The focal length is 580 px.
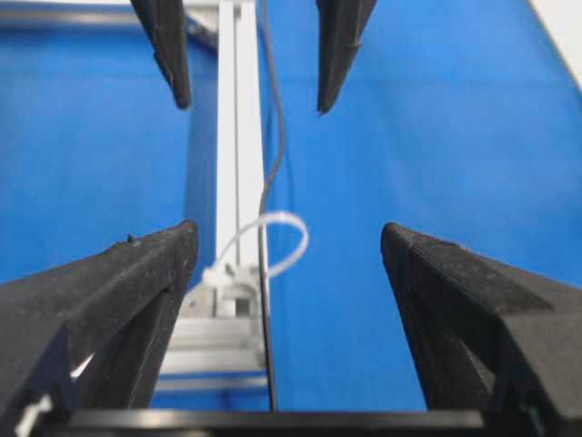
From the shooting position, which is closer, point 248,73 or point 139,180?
point 139,180

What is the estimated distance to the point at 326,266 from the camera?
36.4 centimetres

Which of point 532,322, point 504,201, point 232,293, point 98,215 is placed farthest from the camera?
point 504,201

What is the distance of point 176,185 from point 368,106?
175 millimetres

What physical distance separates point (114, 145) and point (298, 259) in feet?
0.525

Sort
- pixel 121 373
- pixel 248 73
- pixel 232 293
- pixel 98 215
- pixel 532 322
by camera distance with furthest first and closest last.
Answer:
1. pixel 248 73
2. pixel 98 215
3. pixel 232 293
4. pixel 121 373
5. pixel 532 322

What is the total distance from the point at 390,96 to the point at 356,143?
69mm

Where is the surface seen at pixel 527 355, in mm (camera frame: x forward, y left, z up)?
(74, -32, -18)

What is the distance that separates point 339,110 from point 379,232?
0.125m

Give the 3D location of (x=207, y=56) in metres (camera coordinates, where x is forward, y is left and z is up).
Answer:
(0.492, 0.062, 0.134)

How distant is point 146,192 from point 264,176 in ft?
0.267

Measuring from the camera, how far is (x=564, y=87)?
1.687ft

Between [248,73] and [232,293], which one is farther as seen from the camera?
[248,73]

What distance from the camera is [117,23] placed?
496 millimetres

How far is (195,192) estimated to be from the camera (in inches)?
15.45

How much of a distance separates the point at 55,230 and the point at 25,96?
137 mm

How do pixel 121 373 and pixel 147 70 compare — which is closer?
pixel 121 373

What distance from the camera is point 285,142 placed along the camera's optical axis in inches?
17.04

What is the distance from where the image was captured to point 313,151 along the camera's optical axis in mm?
430

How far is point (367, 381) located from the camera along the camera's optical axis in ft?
1.037

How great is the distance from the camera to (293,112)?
457mm

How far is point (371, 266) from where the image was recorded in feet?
1.204

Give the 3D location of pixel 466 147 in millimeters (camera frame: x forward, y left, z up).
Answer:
(448, -144, 52)
